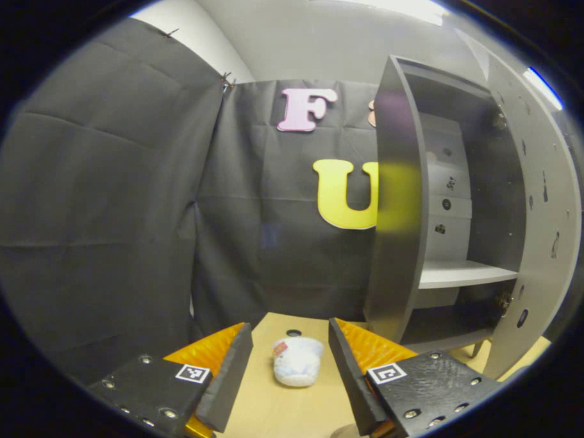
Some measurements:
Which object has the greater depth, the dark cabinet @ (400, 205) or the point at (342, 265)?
point at (342, 265)
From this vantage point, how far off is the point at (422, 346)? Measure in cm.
33.1
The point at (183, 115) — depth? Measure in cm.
76.9
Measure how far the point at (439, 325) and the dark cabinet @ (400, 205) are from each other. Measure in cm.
43.6
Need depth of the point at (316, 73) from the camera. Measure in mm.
2053
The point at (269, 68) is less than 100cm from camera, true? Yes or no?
no
